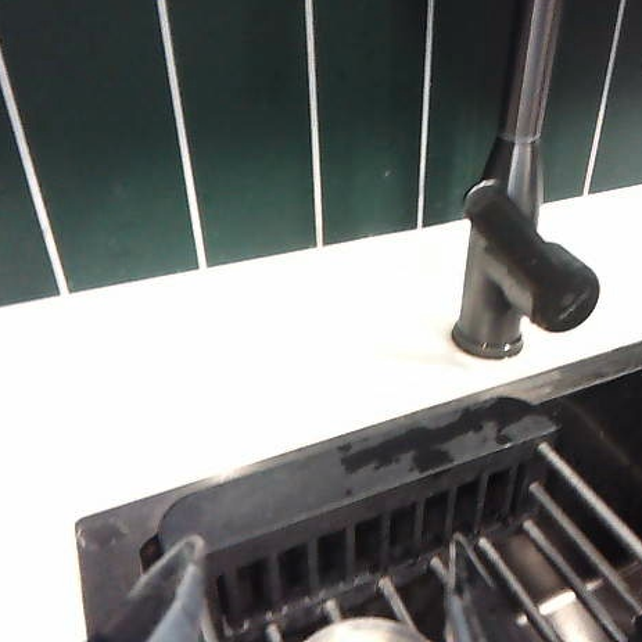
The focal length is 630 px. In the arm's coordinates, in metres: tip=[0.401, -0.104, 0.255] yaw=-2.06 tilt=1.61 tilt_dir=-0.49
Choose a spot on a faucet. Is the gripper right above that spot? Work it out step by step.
Faucet: pixel (520, 241)
Spot straight below the gripper: below the picture
Offset right in the picture ≈ 0.078 m
Offset up in the picture ≈ 0.259 m
Picture right, in the arm's axes = (cos(yaw), sin(yaw)) = (cos(-2.06), sin(-2.06)) = (-0.470, -0.883)
Picture up, in the arm's axes = (-sin(yaw), cos(yaw)) = (0.883, -0.470)
Move = offset right * picture right + offset up * picture up = 0.078 * (-0.470, -0.883) + 0.259 * (0.883, -0.470) = (0.192, -0.191) m
Goal = tip + move = (0.401, -0.104) + (0.192, -0.191) = (0.593, -0.295) m
Distance to move = sqrt(0.192^2 + (-0.191)^2) = 0.271 m
Lined up (within 0.02 m)? 0.271 >= 0.02, so no
